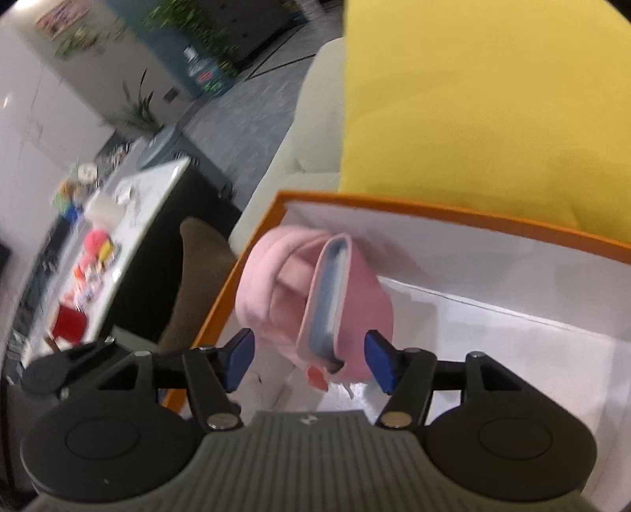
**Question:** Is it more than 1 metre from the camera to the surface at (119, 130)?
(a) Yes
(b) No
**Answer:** a

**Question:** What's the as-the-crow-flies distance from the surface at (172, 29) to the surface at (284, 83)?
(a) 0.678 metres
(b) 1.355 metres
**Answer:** b

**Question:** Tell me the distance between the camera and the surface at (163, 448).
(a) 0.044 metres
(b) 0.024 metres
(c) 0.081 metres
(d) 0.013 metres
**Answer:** a

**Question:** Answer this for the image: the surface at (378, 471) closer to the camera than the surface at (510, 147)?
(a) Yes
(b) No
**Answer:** a

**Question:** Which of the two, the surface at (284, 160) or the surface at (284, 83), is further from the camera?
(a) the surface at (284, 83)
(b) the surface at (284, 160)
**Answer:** a

